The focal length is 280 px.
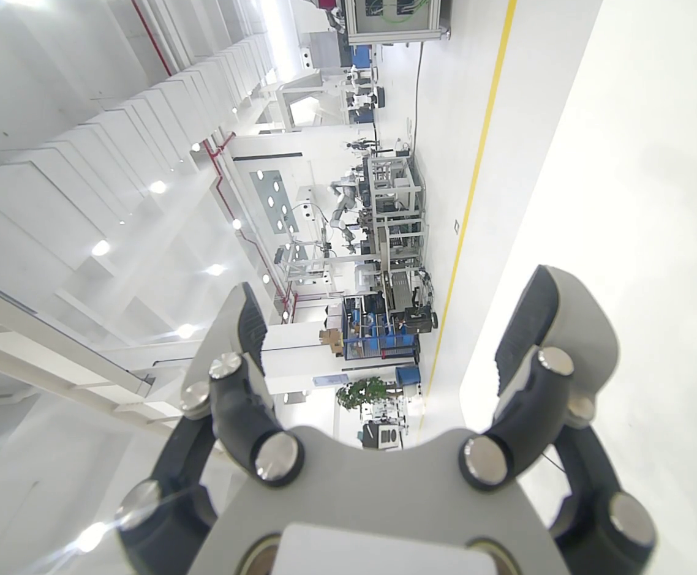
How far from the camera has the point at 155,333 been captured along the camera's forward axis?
5.34 m

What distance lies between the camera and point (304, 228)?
6933 mm

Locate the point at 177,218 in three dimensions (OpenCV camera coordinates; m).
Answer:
(-2.654, -1.128, 4.657)

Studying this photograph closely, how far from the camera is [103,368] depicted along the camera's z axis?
14.316ft

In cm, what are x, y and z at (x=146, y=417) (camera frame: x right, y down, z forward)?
(-328.8, 211.8, 528.2)

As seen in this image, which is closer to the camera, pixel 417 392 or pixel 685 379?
pixel 685 379

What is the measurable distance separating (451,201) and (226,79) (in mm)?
4924

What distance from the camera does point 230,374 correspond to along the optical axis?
0.09m

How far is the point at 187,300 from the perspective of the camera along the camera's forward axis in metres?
5.64

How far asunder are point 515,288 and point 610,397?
0.642ft

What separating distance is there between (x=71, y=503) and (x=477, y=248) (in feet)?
19.46

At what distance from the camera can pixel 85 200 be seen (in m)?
3.23

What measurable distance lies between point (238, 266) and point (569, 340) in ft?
22.58

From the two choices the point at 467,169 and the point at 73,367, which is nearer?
the point at 467,169

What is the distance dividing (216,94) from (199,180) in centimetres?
150.9

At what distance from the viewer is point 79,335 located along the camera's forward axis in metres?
4.25

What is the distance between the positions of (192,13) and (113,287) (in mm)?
4912

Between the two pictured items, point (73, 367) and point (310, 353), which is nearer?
point (73, 367)

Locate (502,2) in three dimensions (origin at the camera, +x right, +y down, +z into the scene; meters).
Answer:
(0.902, -1.671, 1.350)

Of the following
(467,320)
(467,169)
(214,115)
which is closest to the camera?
(467,169)

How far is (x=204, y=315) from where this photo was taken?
593.5 centimetres

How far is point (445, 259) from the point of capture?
3.17 metres

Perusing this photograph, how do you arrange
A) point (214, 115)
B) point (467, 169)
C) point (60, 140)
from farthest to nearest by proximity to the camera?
point (214, 115) > point (60, 140) > point (467, 169)
